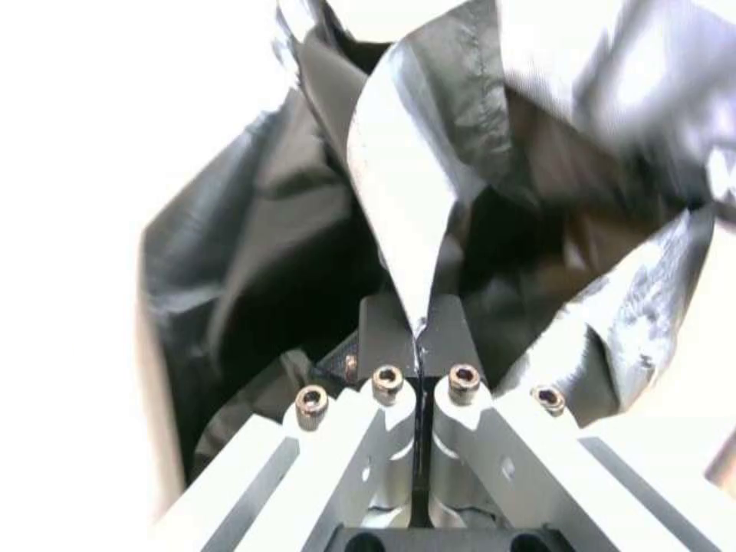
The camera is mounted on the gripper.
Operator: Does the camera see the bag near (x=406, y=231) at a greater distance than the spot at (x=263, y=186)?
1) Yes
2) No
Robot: 2
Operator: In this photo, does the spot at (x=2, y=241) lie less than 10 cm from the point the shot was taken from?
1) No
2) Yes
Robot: 1
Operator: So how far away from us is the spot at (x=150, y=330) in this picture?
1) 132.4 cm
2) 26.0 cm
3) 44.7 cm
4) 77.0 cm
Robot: 2
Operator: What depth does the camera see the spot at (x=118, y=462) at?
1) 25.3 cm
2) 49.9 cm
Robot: 1
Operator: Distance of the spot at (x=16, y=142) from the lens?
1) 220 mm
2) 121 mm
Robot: 1
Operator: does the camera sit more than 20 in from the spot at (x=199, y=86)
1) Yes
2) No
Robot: 2
